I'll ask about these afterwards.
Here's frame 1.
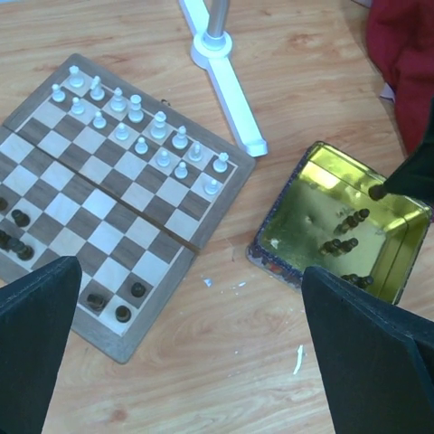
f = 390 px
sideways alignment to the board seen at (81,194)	13 centimetres left
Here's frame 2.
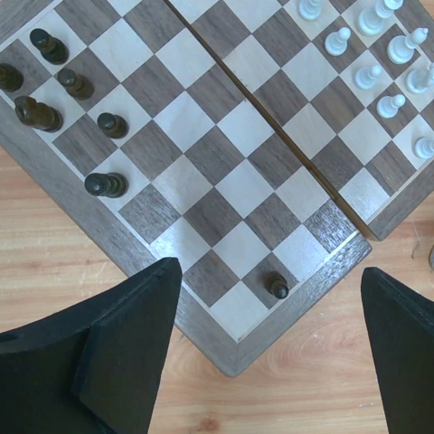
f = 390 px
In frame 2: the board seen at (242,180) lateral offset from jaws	2 centimetres left
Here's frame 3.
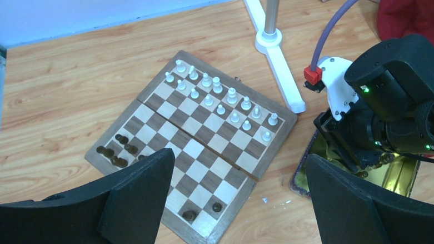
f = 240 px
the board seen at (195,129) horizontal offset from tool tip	9 centimetres left
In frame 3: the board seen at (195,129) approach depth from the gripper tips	20 centimetres
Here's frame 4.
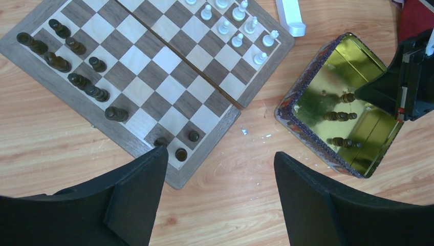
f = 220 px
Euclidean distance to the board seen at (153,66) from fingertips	20 centimetres
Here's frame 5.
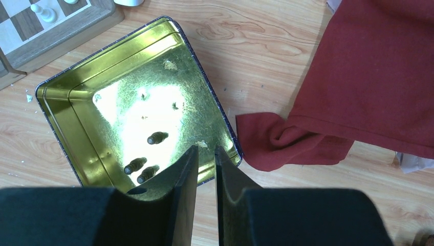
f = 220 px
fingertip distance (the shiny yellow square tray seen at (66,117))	20 centimetres
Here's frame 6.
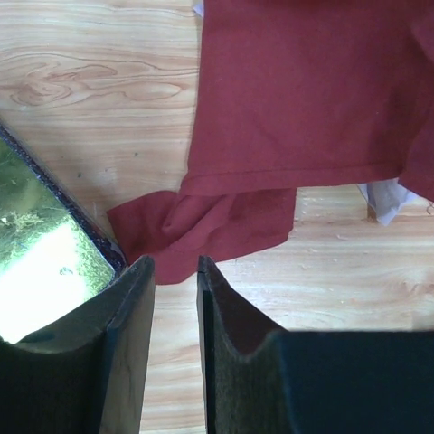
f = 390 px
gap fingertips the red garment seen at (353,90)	15 centimetres
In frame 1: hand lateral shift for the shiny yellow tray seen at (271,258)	9 centimetres right
